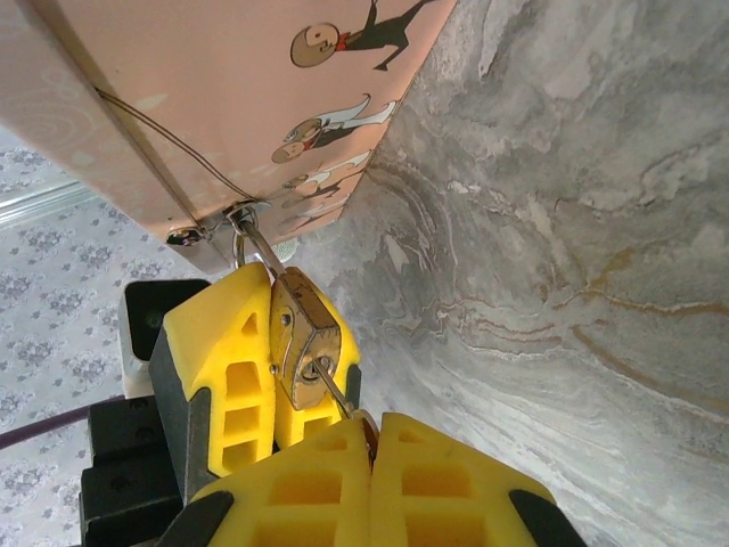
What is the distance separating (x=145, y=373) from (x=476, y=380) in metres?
0.138

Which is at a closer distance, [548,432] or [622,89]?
[622,89]

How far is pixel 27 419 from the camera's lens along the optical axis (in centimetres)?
66.4

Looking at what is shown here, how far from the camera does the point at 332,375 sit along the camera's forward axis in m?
0.124

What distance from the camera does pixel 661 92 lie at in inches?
2.40

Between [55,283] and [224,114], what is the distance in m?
0.783

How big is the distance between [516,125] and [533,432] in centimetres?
9.9

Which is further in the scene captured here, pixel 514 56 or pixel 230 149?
pixel 230 149

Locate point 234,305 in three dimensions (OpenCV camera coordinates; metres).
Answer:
(-0.037, 0.009, 0.126)

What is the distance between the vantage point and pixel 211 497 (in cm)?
6.3

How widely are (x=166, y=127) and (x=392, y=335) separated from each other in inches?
7.83

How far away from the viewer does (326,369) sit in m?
0.121

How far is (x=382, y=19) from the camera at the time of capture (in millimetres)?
90

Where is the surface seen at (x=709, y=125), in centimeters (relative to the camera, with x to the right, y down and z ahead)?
(4.4, -1.9, 5.7)

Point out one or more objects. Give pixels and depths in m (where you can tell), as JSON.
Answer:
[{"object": "padlock", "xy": [302, 335], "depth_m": 0.115}, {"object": "key", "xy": [336, 397]}]

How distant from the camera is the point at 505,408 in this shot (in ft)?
0.512

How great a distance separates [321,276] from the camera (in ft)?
1.474
